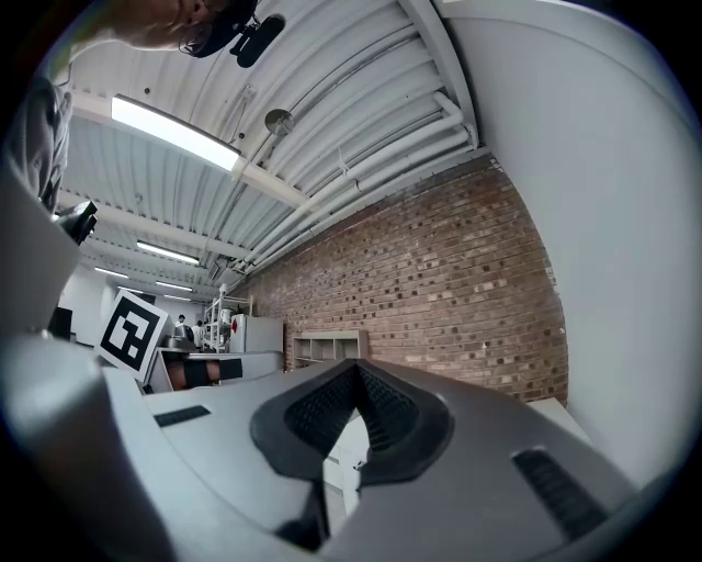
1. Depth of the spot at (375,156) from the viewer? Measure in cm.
Approximately 103.0 centimetres.
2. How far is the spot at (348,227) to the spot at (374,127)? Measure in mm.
Approximately 962 millimetres.
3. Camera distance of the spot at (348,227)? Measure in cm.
Approximately 168.3 centimetres.
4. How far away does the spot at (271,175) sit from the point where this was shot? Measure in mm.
Approximately 1411 millimetres.
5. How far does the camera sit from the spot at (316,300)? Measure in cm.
Approximately 176.6 centimetres.
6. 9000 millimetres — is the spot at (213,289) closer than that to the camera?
Yep.
